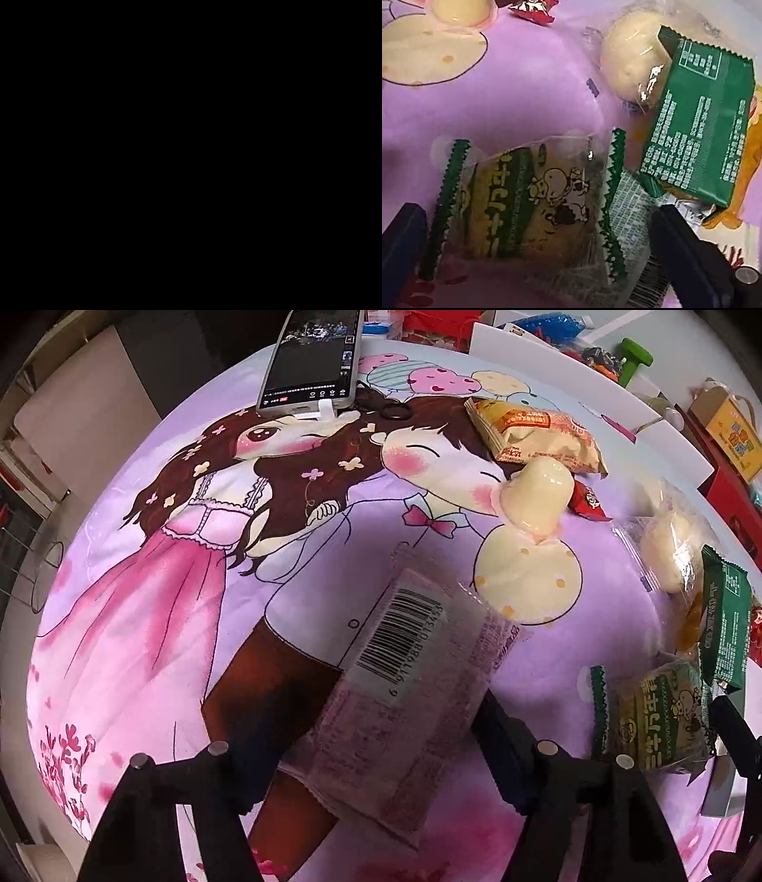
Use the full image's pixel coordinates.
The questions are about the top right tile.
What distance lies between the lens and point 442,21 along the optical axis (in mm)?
173

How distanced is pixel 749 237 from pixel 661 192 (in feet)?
0.247

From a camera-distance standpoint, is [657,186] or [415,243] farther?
[657,186]

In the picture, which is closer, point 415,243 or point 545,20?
point 415,243

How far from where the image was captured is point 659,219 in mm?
109

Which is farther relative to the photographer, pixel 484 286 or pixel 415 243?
pixel 484 286

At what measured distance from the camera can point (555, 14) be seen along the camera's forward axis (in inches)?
8.21

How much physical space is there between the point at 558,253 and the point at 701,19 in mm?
153

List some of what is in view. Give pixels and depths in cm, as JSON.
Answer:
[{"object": "cartoon-print blanket", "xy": [530, 82], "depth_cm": 17.6}, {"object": "crinkly green-edged snack packet", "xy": [530, 211], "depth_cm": 11.1}, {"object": "glossy dark green packet", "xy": [697, 120], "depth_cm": 12.6}]

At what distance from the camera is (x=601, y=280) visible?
113 mm

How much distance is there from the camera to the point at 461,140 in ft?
0.486

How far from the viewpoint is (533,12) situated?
0.193 metres

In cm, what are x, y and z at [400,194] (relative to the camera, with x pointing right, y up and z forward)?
(-7.3, -1.9, 12.9)

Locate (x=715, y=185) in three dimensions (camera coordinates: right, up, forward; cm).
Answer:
(5.5, -1.3, 11.8)

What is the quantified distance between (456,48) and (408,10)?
4.4cm

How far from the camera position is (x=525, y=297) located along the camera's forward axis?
129 mm

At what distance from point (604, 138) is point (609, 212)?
0.062 metres

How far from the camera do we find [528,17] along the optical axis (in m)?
0.195
